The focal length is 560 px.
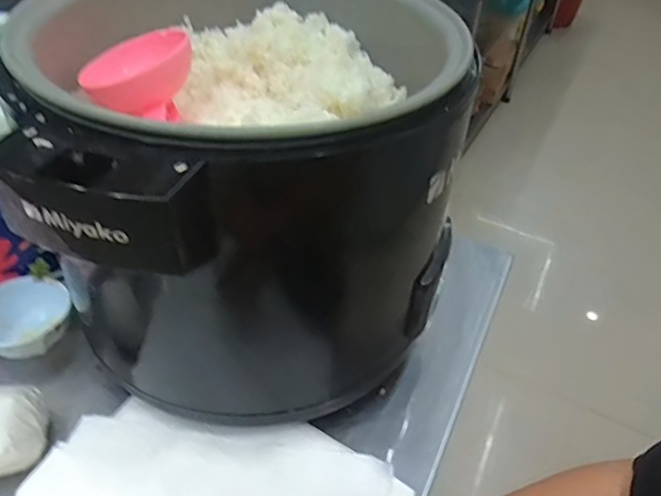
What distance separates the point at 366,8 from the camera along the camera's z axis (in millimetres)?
549

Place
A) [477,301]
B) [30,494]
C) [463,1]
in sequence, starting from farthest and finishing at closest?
1. [463,1]
2. [477,301]
3. [30,494]

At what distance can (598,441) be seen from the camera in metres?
1.496

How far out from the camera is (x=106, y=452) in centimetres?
50.1

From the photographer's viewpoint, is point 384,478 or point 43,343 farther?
point 43,343

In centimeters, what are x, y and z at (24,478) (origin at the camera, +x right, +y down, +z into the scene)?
(-26.1, 19.7, 48.0)

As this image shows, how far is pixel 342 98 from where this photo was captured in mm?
443

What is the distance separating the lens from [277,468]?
1.624 feet

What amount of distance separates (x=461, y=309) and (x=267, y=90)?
407 millimetres

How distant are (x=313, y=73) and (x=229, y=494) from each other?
1.203 feet

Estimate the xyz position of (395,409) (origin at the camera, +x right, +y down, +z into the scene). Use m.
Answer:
(0.065, 0.162, 0.559)

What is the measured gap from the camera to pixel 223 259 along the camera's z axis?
467mm

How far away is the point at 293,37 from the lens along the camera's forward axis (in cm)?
52.4

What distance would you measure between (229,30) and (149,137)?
293mm

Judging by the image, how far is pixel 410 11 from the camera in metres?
0.508

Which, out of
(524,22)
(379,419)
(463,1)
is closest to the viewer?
(379,419)

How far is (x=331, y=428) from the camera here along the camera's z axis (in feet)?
1.764

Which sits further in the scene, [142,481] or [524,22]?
[524,22]

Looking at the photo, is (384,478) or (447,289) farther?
(447,289)

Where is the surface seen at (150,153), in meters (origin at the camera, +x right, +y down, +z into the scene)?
(-0.107, -0.056, 0.332)

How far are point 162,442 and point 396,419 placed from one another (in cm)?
22.5

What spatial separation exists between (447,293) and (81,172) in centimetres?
53.8

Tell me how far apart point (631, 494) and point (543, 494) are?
4.9 centimetres
